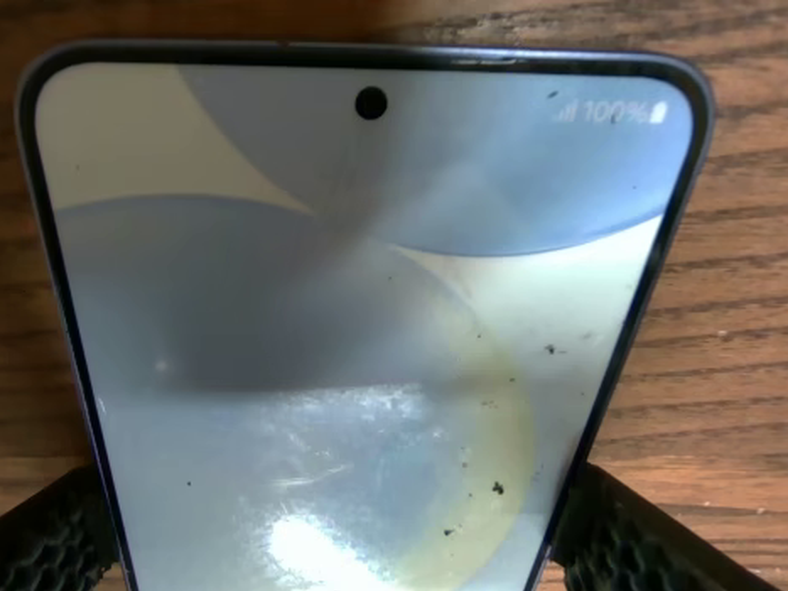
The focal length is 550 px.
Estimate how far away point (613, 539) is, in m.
0.081
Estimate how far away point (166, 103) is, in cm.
6.4
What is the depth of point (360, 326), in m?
0.078
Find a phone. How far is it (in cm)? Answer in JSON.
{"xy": [356, 225], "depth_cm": 7.1}
